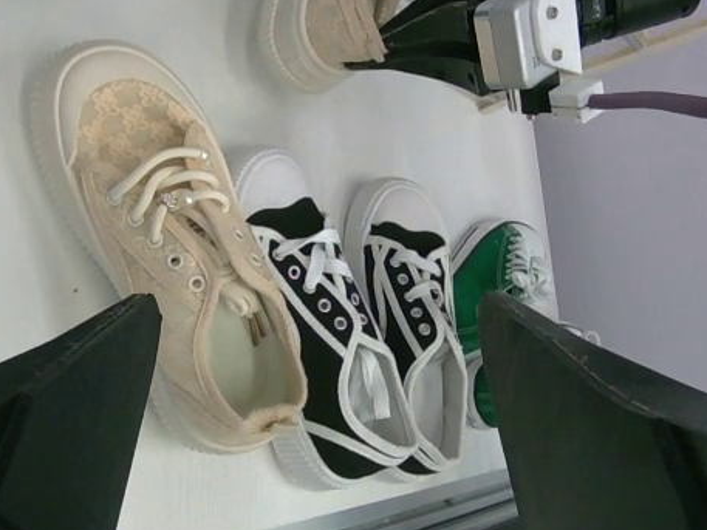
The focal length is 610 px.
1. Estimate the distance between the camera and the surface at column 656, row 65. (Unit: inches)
About 32 in from the camera.
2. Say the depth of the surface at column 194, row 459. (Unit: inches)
Roughly 15 in.
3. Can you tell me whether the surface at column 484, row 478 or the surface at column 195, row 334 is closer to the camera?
Should be the surface at column 195, row 334.
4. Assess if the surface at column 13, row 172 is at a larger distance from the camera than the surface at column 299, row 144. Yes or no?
No
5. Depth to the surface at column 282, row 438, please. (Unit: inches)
Estimated at 16 in.
